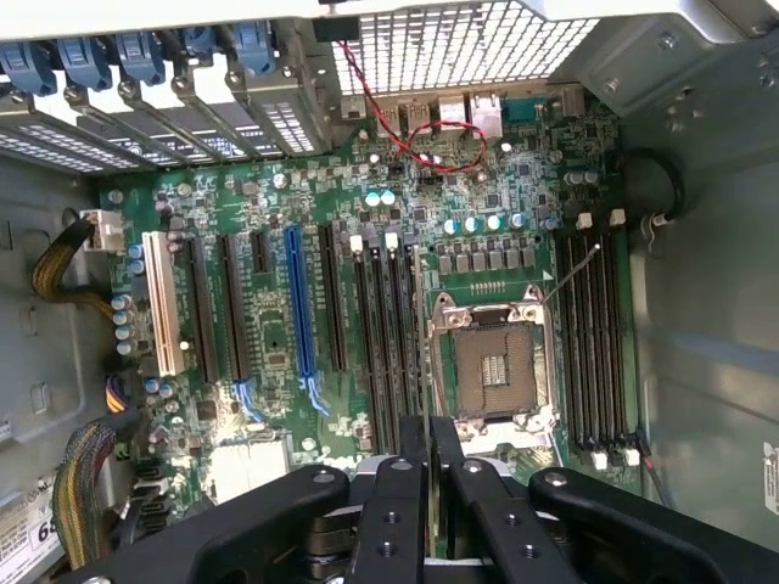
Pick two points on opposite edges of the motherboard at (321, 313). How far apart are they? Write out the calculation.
Real size ≈ 32.1 cm
Opposite edges: (116, 328), (628, 292)
Size in pixels = √((628 − 116)² + (328 − 292)²) = 513 px
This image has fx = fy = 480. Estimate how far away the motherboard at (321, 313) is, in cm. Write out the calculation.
Distance = focal length × real size / size in pixels = 480 × 32.1 / 513 = 30.0 cm
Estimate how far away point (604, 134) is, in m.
0.299
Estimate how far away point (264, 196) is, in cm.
29.6
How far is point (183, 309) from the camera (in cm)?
29.8
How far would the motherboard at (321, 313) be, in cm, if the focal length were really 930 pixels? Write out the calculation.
Distance = focal length × real size / size in pixels = 930 × 32.1 / 513 = 58.2 cm
